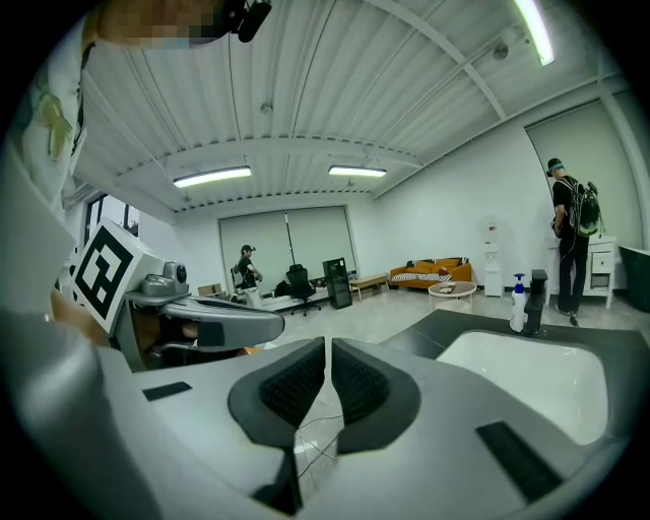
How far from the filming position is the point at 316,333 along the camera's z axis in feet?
7.693

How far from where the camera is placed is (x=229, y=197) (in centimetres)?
319.3

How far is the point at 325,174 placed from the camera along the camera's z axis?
10.344 feet

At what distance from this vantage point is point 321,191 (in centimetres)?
405.6

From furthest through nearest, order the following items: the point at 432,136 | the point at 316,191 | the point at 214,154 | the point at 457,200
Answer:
the point at 316,191
the point at 457,200
the point at 432,136
the point at 214,154

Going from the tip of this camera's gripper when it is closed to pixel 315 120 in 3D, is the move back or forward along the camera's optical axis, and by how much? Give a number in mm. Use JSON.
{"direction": "forward", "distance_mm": 1538}

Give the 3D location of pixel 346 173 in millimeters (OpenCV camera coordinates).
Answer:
(344, -1660, 2572)

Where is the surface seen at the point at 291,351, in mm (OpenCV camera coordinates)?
(-21, 52, 81)

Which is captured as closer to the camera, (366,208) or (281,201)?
(281,201)

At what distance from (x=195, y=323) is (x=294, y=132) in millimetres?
2633

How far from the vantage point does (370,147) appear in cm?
235.8

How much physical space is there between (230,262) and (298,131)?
327.9 centimetres

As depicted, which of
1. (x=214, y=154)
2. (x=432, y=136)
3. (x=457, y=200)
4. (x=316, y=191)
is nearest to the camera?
(x=214, y=154)

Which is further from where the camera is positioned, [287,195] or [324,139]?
[287,195]

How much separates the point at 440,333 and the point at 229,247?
4.305m

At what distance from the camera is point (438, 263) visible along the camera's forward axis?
292.5 cm

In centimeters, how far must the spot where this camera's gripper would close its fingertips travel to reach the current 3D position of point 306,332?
262.7

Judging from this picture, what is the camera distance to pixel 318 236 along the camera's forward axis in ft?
13.757

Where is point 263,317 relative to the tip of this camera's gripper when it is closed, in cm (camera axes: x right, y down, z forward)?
(-4.7, -0.7, 1.4)

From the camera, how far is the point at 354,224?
4.363 metres

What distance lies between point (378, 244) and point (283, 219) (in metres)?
2.842

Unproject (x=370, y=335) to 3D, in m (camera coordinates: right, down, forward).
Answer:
(0.577, 0.992, 1.958)

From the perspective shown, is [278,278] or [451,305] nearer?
[451,305]

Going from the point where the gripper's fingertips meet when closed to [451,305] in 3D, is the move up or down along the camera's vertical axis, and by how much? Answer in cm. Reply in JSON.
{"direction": "down", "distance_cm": 49.0}

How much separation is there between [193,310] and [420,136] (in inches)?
140.42

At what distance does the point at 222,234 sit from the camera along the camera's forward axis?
348.5 centimetres

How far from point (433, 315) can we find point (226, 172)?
2775mm
